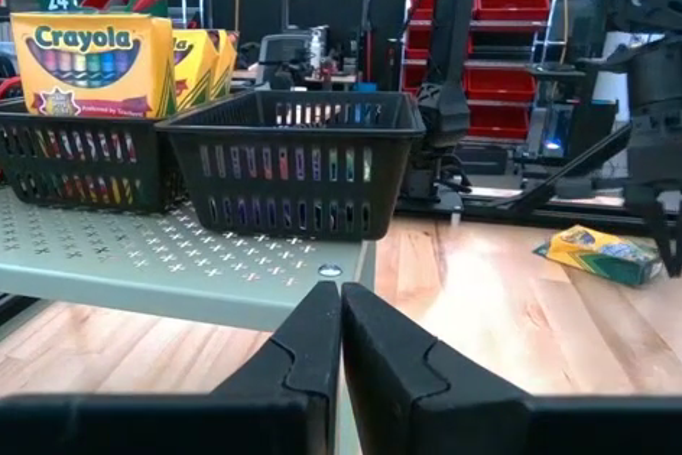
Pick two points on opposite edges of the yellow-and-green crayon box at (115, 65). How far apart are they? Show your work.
Real span ≈ 7.7 cm
Edge pixels: (19, 65), (172, 65)
Span in pixels = 172 - 19 = 153 px
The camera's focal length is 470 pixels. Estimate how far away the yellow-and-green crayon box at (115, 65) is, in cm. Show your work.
Depth = focal length × real span / span in pixels = 470 × 7.7 / 153 = 23.7 cm
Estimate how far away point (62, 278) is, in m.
0.19
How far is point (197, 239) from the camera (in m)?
0.22
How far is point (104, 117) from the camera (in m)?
0.22
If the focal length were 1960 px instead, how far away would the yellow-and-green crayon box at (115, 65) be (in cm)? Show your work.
Depth = focal length × real span / span in pixels = 1960 × 7.7 / 153 = 98.6 cm
